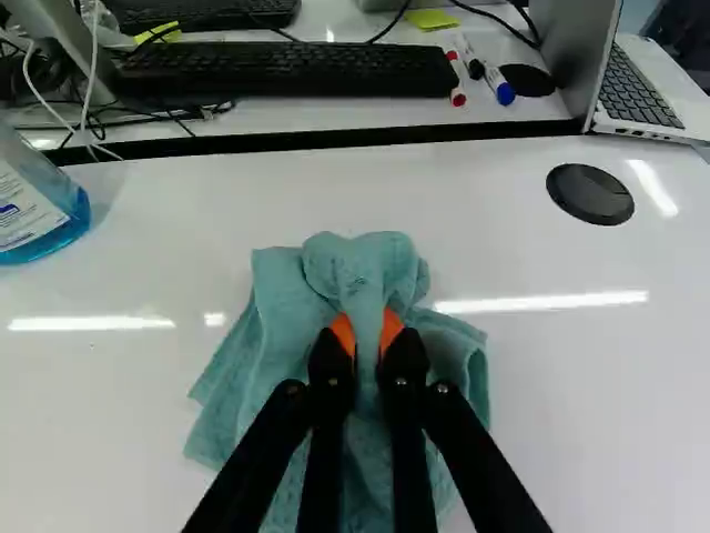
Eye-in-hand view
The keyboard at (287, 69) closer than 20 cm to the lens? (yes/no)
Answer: No
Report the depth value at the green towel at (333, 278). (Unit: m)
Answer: 0.165 m
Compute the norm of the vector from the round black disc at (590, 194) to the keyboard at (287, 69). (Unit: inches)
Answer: 14.9 in
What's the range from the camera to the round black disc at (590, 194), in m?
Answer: 0.276 m
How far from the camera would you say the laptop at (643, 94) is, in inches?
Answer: 13.4 in
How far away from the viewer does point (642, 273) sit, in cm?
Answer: 23.4 cm
